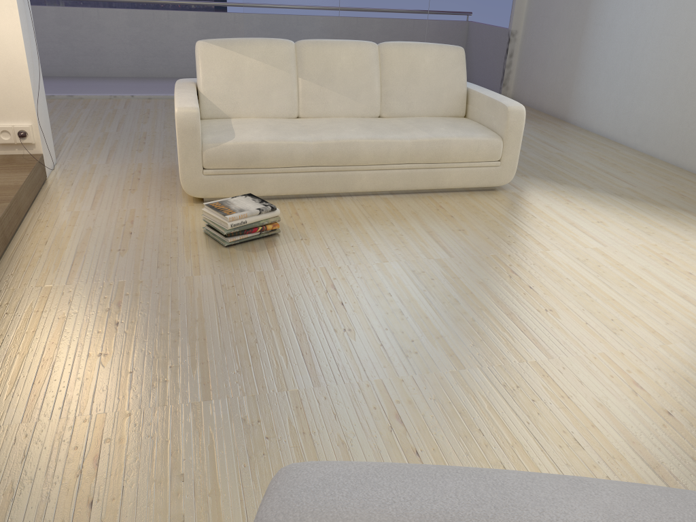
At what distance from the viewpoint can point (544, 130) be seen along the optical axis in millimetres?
5749

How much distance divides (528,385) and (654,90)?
3.93 meters

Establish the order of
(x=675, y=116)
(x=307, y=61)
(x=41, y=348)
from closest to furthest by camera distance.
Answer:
(x=41, y=348)
(x=307, y=61)
(x=675, y=116)

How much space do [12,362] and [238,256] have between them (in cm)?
112

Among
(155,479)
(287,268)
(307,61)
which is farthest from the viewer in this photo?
(307,61)

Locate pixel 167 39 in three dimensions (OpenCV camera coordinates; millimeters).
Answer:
(-2096, -2578, 7002)

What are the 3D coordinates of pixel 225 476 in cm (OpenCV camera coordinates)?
(-34, 59, 167)

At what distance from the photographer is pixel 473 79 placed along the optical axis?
701 cm

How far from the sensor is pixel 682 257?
3187mm

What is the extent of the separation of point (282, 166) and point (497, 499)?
3169mm

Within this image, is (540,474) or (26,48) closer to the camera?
(540,474)

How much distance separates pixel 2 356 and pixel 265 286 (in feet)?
3.40

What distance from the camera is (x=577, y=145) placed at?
209 inches

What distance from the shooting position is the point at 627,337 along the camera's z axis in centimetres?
243

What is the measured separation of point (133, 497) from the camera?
158 cm

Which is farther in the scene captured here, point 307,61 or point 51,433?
point 307,61

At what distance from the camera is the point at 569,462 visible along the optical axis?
1.78m

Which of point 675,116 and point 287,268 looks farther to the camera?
point 675,116

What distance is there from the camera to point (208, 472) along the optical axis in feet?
5.49

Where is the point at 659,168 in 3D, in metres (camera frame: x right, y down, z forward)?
(2.45, -0.72, 4.73)

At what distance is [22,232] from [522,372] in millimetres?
2504

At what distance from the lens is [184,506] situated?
1.56 m

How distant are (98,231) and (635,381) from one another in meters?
2.58
